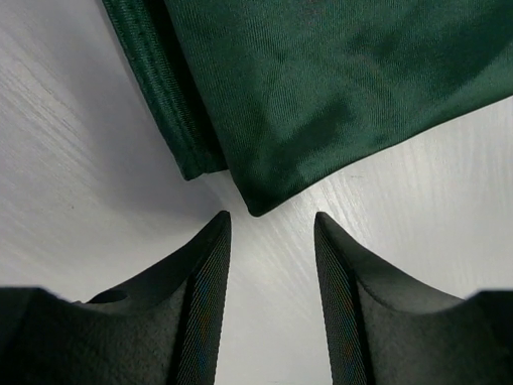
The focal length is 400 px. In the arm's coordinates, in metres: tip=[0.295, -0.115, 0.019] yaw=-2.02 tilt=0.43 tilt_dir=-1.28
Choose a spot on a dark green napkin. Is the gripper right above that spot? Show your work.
Dark green napkin: at (291, 52)
Where the gripper would land: (270, 219)
Error right in the image: about 0.008 m
Error up in the image: about 0.062 m
Image right, in the arm's axes = (cos(yaw), sin(yaw)) = (cos(-2.02), sin(-2.02)) = (-0.434, -0.901)
Image up, in the arm's axes = (-sin(yaw), cos(yaw)) = (0.901, -0.434)
Move = error right * image right + error up * image up = 0.008 * (-0.434, -0.901) + 0.062 * (0.901, -0.434) = (0.052, -0.034) m
Target = tip + move = (0.295, -0.115) + (0.052, -0.034) = (0.347, -0.149) m
Length of the move = sqrt(0.052^2 + (-0.034)^2) = 0.062 m
Lined up (within 0.02 m)? 0.062 >= 0.02, so no
